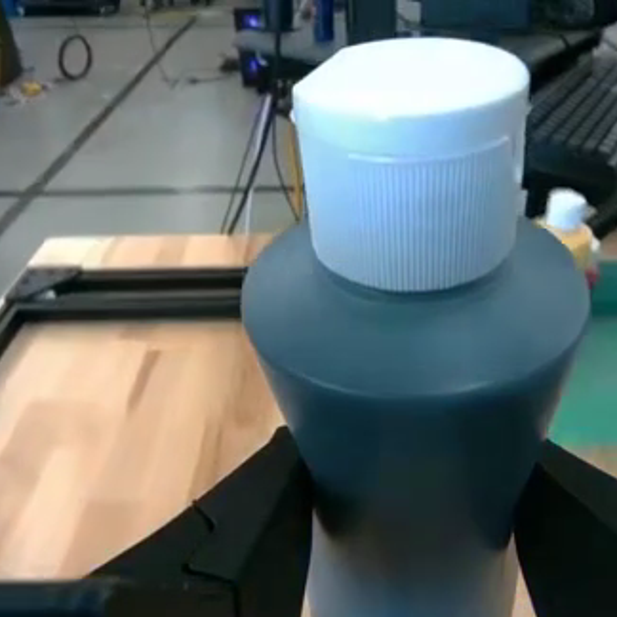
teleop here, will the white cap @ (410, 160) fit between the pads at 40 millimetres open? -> yep
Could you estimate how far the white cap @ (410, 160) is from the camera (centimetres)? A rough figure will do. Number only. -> 6
